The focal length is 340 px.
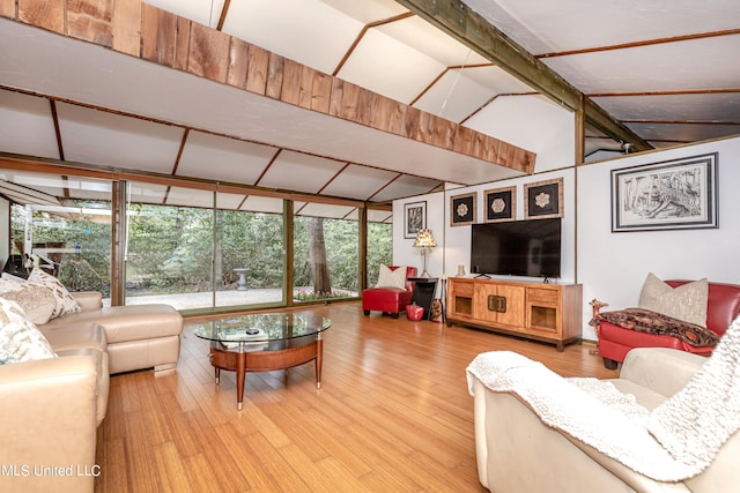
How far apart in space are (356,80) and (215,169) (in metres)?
2.80

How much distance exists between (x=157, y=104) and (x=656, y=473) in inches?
131

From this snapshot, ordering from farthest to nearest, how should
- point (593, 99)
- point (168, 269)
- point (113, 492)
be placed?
point (168, 269) > point (593, 99) > point (113, 492)

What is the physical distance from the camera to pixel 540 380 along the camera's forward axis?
44.1 inches

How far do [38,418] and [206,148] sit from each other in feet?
14.5

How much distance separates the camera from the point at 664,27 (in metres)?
2.38

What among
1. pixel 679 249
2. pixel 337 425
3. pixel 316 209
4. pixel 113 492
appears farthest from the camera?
pixel 316 209

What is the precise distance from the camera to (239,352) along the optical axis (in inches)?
90.1

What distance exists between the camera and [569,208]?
4.29m

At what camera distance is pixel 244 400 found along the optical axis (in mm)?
2438

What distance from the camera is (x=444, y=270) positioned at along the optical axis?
588 centimetres

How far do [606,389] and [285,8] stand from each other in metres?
3.45

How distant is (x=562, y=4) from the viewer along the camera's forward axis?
2.29 m

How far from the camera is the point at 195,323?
196 inches

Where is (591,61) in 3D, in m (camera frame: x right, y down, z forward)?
(2.05, -1.71, 3.12)

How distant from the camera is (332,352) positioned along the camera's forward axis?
359 centimetres

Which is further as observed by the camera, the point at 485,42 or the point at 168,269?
the point at 168,269

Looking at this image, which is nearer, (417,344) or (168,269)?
(417,344)

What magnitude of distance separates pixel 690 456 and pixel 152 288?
612cm

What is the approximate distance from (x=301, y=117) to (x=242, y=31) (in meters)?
1.07

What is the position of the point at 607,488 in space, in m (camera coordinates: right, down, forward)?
(0.62, 0.63, 0.88)

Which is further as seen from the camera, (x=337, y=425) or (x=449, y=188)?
(x=449, y=188)

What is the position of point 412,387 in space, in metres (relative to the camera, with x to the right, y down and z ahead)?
(0.33, 1.11, 2.67)
